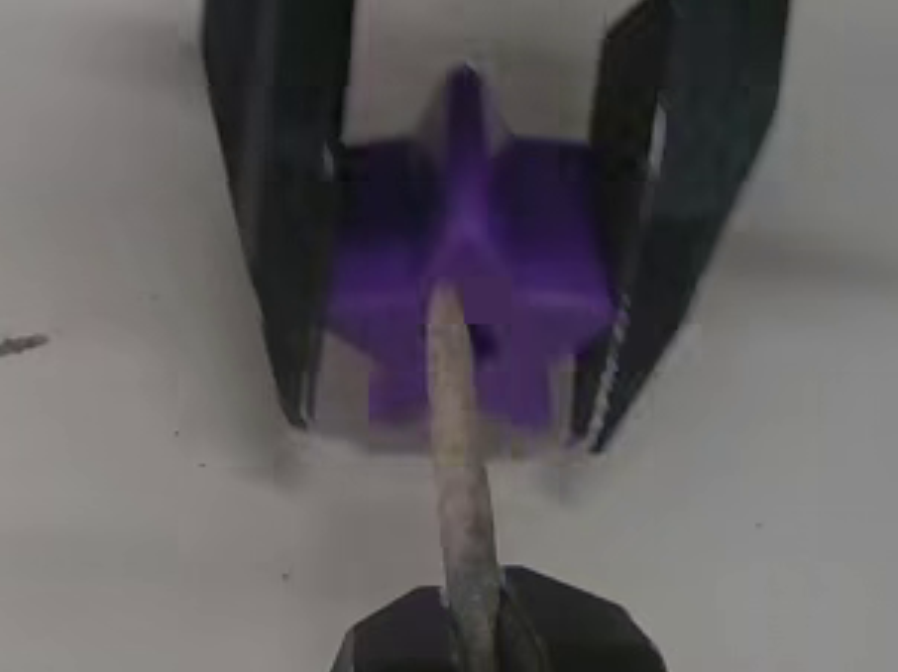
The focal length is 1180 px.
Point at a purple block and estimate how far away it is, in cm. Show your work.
Position in the image: (471, 203)
Edge pixels: (339, 241), (597, 252)
Size in the image = √((597 − 339)² + (252 − 241)²) = 258 px
True size ≈ 2.7 cm
Depth = focal length × true size ÷ size in the image = 1180 × 2.7 ÷ 258 = 12.3 cm
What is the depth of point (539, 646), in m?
0.077
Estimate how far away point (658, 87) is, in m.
0.111
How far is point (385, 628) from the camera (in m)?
0.082
